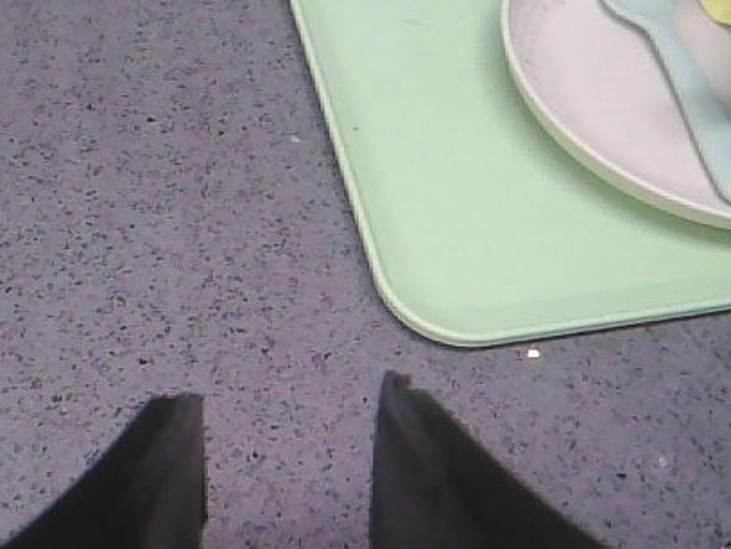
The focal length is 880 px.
Tell me how far into the scene pixel (710,352) sits, measured from the camera. Measure in centimeters. No need to be exact. Return JSON.
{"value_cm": 35}
I need to know: is pixel (115,336) over 20 cm from the camera? Return JSON.
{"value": true}
How far back from the lens is pixel (472,307)? Measure in centimeters. No need to be exact. Return JSON.
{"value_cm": 34}
Has pixel (565,304) got more than 80 cm of space between it and the camera? Return JSON.
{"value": false}
What depth would a depth sensor at the camera report for pixel (405,372)? Measure in centimeters. No need to be exact. Return JSON.
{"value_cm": 33}
Is it pixel (294,436) or pixel (330,135) that's closer to the camera? Return JSON.
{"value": "pixel (294,436)"}
